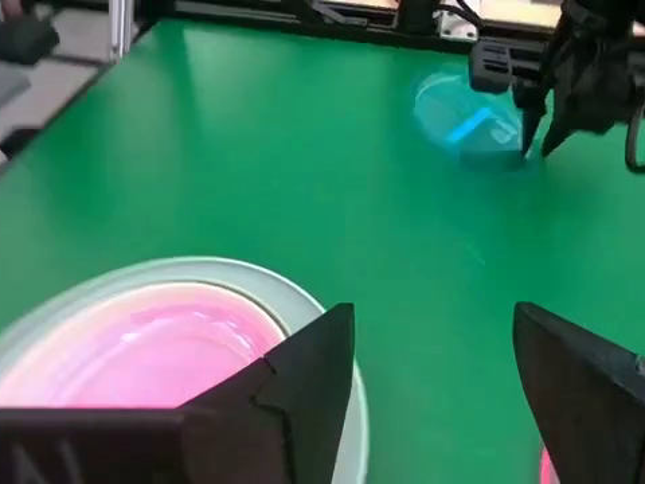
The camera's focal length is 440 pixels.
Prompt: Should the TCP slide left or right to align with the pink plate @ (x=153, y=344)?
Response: Left, judging by the image.

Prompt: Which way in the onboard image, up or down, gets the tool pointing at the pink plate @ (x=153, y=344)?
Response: Should be down.

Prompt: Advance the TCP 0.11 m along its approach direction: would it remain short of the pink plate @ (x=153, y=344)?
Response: Yes.

